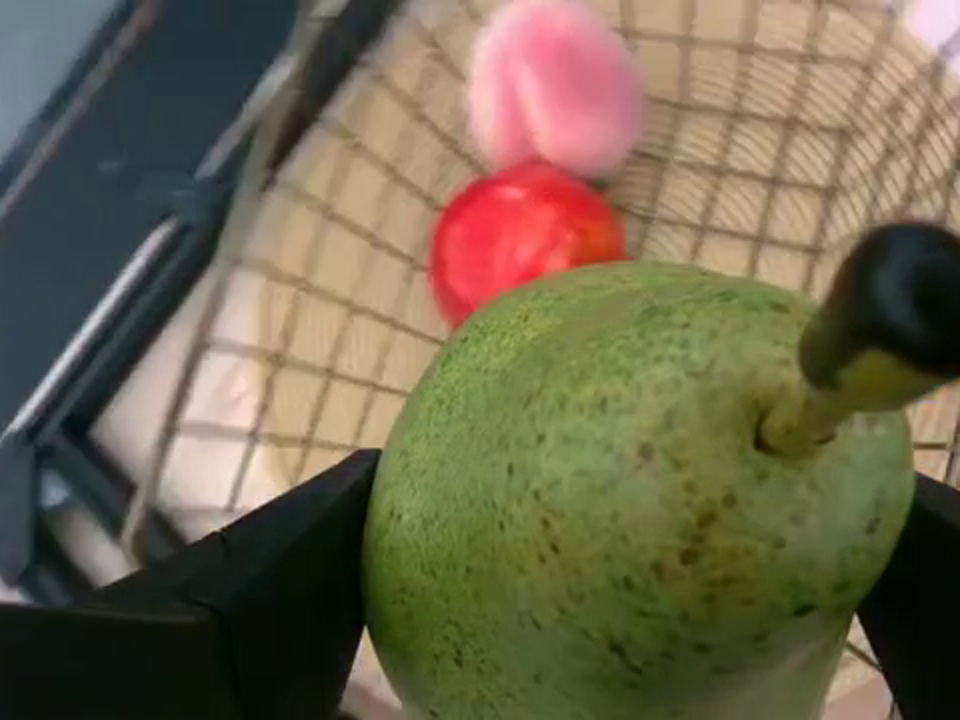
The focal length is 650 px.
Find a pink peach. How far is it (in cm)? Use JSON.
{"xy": [559, 81], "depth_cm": 24.8}
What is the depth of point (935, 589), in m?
0.077
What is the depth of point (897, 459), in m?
0.068
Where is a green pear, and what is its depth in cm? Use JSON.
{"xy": [631, 499], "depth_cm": 6.6}
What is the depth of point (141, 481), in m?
0.345
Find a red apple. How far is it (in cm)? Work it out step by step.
Location: (527, 231)
Opposite edges: (428, 268), (603, 198)
Span in the image = √((603 − 428)² + (268 − 198)²) = 188 px
True span ≈ 7.7 cm
Distance from the camera = focal length × true span ÷ span in the image = 650 × 7.7 ÷ 188 = 26.6 cm
